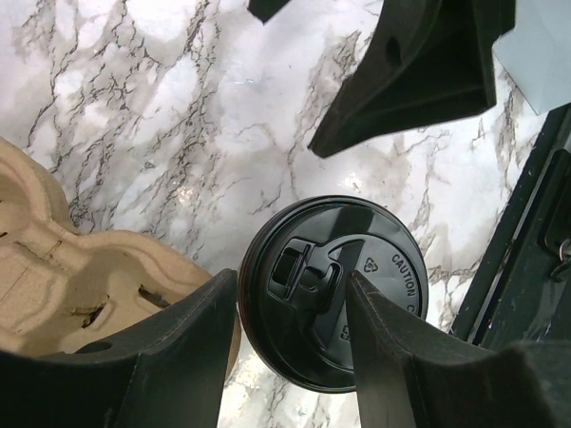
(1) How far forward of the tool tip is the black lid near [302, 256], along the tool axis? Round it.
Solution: Something like 0.01 m.
